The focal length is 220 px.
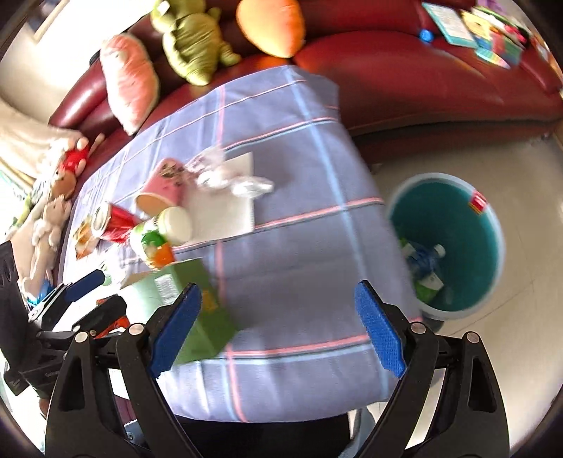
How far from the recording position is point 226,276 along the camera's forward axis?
0.838ft

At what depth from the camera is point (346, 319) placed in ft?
0.651

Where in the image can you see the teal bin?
[450,240]

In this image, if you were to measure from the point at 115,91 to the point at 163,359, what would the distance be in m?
1.082

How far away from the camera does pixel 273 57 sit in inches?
25.16

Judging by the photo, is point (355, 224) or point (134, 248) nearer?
point (355, 224)

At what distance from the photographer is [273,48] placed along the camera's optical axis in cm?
60.9

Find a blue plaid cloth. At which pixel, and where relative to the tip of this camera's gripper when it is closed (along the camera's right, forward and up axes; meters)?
[299, 218], offset (0.024, 0.128, 0.046)

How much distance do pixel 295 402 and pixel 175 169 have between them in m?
0.363

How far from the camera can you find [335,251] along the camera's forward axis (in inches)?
9.05

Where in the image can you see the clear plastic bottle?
[422, 260]

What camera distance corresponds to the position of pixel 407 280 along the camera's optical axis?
198mm

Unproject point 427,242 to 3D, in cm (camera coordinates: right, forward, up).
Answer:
(34.9, 42.0, -3.7)

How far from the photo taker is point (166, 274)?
0.570 feet

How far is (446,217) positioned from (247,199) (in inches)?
15.06

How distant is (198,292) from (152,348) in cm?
5.1

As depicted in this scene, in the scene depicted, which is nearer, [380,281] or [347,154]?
[380,281]

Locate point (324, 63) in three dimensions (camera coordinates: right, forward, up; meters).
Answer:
(0.139, 0.509, 0.496)

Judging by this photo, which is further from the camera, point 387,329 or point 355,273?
point 355,273

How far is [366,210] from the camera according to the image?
23.8 cm

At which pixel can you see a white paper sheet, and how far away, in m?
[225,204], 0.299 m
